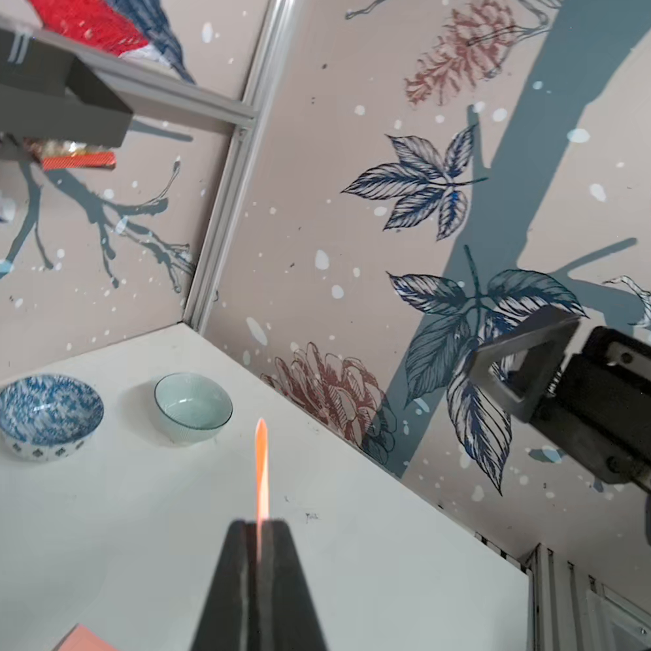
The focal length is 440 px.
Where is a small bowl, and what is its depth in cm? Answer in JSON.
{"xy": [197, 408], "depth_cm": 66.1}
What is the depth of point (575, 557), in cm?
68.0
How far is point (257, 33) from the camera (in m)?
0.784
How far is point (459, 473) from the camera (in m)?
0.750
